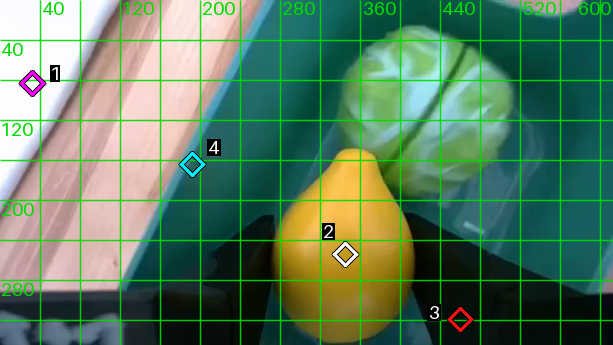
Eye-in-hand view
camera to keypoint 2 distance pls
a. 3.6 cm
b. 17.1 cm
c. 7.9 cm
c.
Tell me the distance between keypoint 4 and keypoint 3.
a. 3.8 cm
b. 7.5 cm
b.
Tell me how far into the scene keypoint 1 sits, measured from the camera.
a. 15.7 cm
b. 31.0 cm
a.
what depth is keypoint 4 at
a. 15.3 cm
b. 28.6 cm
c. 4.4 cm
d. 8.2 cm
d.
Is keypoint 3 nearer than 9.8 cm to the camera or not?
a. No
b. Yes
b.
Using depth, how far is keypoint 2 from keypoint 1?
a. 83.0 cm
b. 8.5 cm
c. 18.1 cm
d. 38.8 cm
c.
